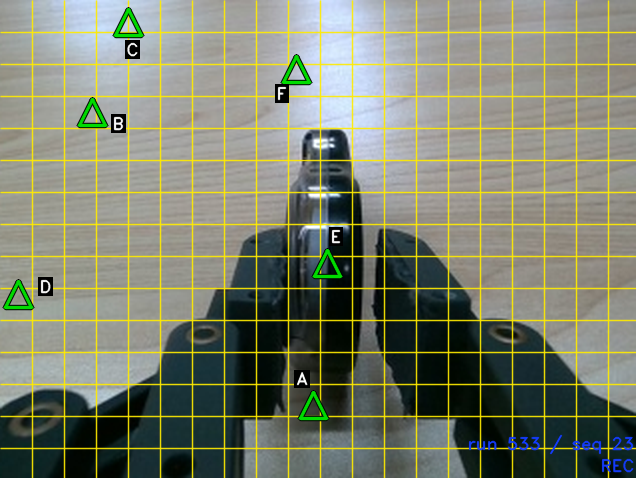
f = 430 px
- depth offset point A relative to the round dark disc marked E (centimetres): 4
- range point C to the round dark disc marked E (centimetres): 26
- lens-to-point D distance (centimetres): 14
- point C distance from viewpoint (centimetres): 26
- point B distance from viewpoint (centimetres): 20
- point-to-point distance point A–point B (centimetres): 17
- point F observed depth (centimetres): 22
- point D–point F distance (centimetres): 16
